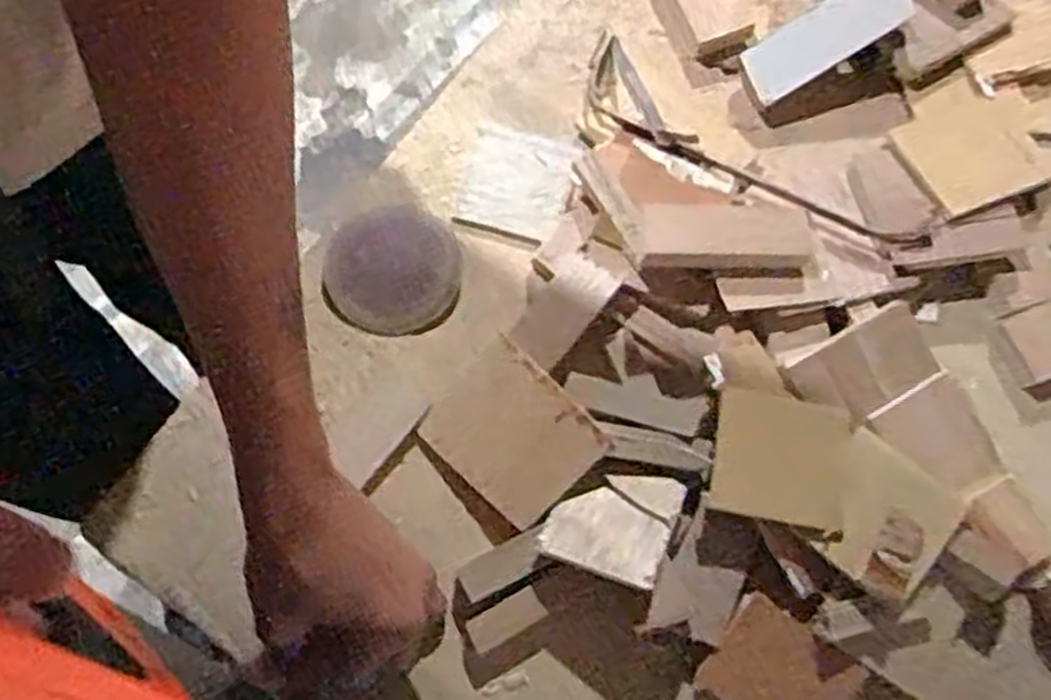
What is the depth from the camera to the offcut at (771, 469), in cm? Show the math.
Edge pixels: (714, 446), (844, 471)
True size across the view ≈ 7.3 cm
Size in pixels = √((844 - 714)² + (471 - 446)²) = 132 px
Focal length ≈ 900 px
Distance = focal length × true size / size in pixels = 900 × 7.3 / 132 = 49.8 cm
